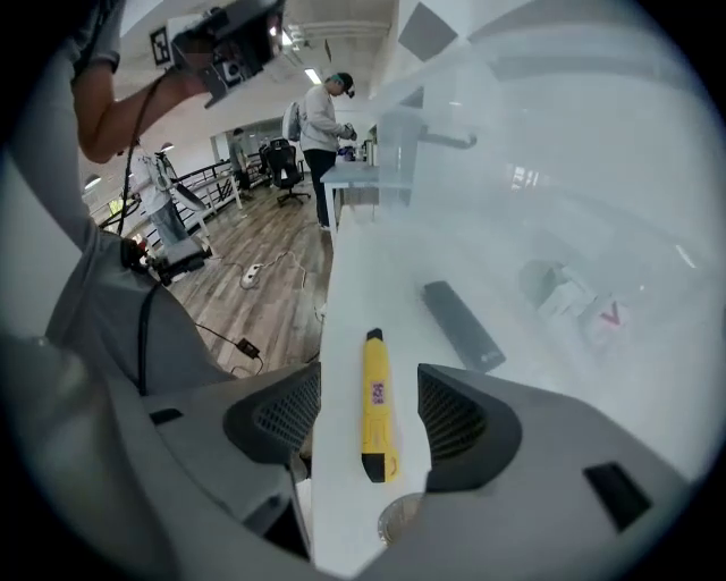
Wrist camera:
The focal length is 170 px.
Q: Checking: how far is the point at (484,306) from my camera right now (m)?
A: 0.245m
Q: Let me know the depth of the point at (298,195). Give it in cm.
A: 297.2cm
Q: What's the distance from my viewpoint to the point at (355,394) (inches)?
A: 6.8in
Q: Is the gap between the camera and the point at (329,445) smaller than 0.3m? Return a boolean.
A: true
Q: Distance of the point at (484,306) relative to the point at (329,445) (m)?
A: 0.287m
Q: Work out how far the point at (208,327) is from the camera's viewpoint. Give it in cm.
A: 103.1cm
